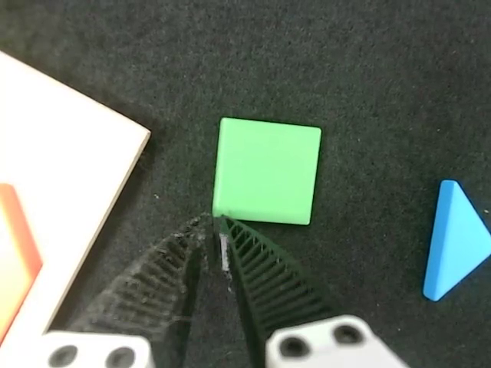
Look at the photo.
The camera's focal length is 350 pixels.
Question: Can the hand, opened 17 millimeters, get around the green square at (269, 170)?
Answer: no

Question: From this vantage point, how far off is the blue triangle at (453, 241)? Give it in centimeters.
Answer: 13.6 centimeters

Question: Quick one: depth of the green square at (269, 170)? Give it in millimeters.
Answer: 126 millimeters

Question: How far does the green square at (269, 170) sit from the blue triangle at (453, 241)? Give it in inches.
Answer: 3.1 inches

